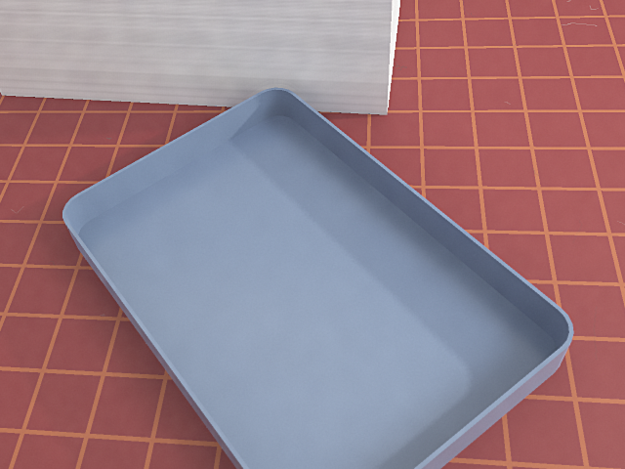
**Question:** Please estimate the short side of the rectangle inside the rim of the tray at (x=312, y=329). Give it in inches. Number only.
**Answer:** 4.9

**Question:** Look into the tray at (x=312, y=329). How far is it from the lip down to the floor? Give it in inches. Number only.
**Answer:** 0.7

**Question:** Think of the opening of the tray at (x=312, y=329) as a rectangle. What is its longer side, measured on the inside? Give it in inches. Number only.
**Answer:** 7.2

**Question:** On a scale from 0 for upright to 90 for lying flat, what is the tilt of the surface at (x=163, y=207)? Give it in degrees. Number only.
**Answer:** 90

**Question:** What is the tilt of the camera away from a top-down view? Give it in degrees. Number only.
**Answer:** 38

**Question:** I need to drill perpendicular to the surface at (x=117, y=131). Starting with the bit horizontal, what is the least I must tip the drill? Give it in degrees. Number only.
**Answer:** 90

